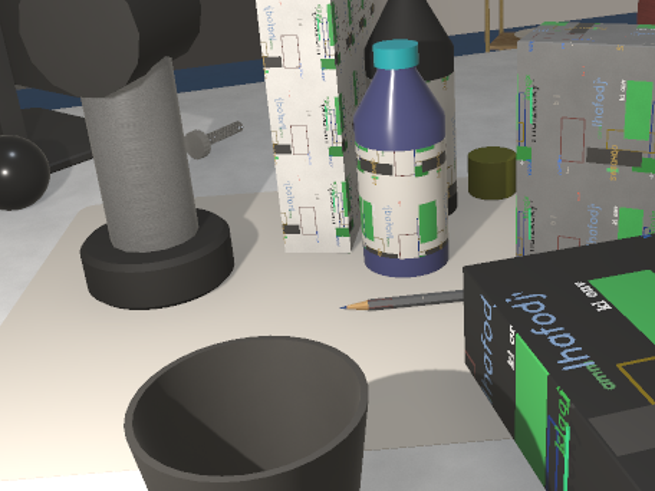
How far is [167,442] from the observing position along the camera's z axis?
348mm

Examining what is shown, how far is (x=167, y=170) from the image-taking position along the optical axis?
0.578 metres

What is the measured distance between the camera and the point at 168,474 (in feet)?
0.953

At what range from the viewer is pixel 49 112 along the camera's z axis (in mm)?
1038

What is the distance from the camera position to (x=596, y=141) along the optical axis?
0.508m

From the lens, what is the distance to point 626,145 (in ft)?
1.640

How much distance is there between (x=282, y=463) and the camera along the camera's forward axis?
37.9cm

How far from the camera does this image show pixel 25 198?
2.496 feet
